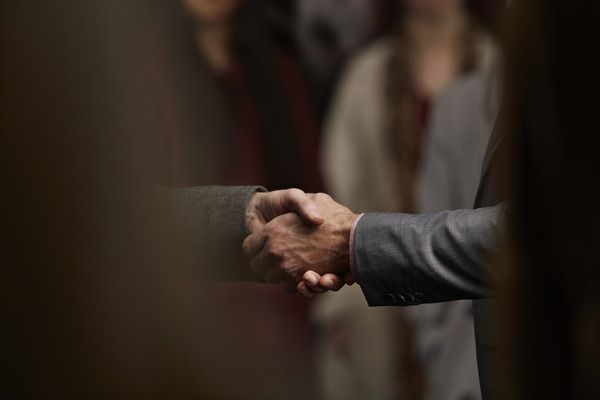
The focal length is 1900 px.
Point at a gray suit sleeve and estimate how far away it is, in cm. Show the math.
Pixel: (425, 255)
Edge pixels: (355, 267), (499, 243)
Span in the image = sqrt((499 - 355)^2 + (267 - 243)^2) = 146 px
Actual span: about 21.0 cm
Distance = focal length * actual span / span in the image = 1900 * 21.0 / 146 = 273.3 cm
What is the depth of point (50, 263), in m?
2.214
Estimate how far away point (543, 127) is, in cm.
222.5
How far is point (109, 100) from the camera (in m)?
2.253
